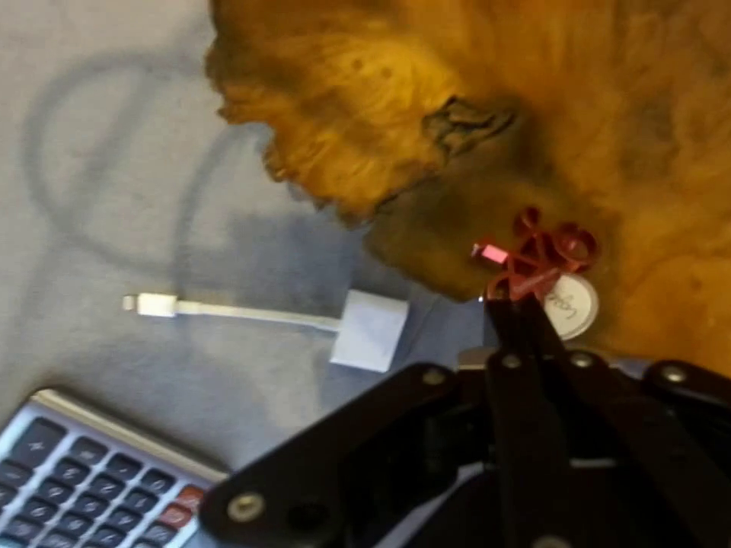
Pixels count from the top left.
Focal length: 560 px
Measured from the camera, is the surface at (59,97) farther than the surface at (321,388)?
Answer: nope
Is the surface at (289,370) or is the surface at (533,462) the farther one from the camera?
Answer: Looks like the surface at (289,370).
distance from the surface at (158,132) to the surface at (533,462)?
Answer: Looks like 184 millimeters.
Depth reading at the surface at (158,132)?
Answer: Its depth is about 215 millimeters.
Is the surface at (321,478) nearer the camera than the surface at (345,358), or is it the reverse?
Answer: That would be the surface at (321,478).
